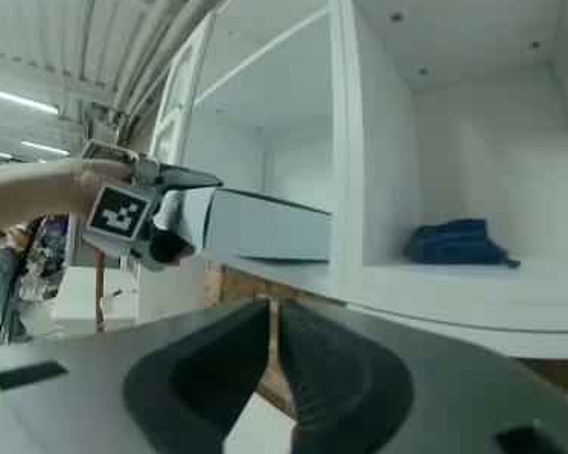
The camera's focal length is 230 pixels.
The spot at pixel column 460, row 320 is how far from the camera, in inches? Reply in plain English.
Roughly 4.8 inches from the viewpoint.
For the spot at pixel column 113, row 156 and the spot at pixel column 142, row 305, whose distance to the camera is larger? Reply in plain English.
The spot at pixel column 142, row 305 is the farther one.
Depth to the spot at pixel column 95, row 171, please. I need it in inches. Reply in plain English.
The spot at pixel column 95, row 171 sits about 7.3 inches away.
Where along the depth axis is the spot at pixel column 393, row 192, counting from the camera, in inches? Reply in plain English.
I'd say 9.0 inches.
